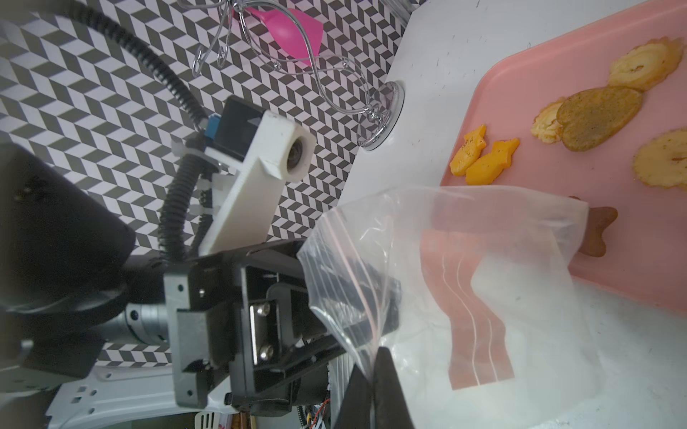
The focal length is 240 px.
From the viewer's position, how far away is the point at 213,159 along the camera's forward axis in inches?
5.47

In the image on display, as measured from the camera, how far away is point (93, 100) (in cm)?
43.6

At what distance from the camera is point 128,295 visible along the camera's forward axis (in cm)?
14.7

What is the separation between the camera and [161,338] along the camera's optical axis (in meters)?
0.148

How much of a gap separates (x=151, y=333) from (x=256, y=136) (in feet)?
0.429

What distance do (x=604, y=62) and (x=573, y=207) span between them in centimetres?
12.6

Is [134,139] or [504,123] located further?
[134,139]

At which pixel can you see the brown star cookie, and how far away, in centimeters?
[598,230], 17.7 centimeters

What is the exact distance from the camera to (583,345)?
0.168m

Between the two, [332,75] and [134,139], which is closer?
[134,139]

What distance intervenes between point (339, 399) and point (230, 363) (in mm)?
283

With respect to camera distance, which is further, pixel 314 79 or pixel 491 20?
pixel 314 79

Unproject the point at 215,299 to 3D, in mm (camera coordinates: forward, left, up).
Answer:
(121, 71, -37)

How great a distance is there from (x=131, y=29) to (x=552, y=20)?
2.142 feet

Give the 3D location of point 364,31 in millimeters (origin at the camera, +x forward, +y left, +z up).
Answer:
(616, -22, 456)

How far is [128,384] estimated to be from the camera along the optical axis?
1.013ft

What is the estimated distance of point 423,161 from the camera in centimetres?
36.2

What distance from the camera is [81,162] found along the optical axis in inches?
17.81
